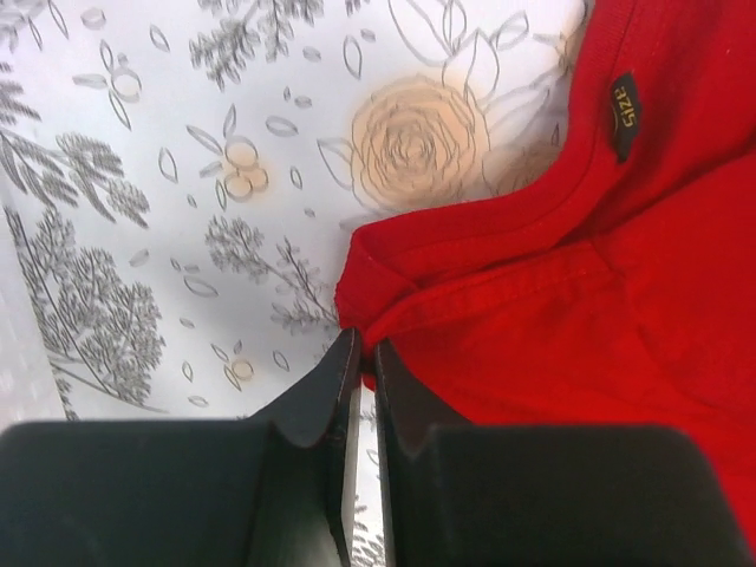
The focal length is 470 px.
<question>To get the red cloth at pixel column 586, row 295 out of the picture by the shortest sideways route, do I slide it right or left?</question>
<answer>Right.</answer>
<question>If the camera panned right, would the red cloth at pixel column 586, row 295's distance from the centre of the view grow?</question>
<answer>No.</answer>
